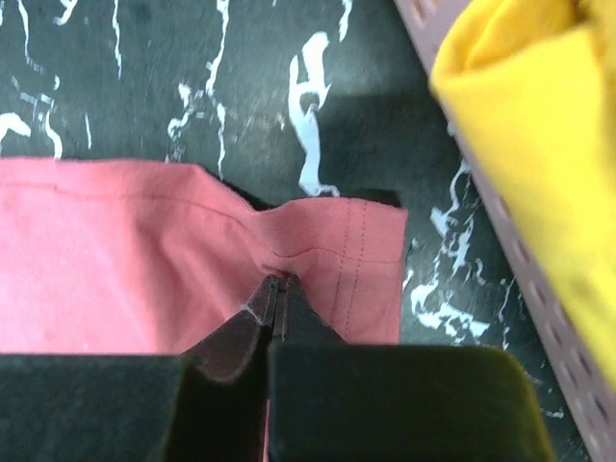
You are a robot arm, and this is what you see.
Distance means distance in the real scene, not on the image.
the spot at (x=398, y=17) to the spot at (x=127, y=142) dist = 10.0 cm
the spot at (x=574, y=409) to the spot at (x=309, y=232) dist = 11.3 cm
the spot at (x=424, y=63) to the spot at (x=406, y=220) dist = 5.1 cm
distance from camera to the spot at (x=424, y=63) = 13.2 cm
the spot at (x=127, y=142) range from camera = 14.5 cm
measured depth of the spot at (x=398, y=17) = 13.3 cm
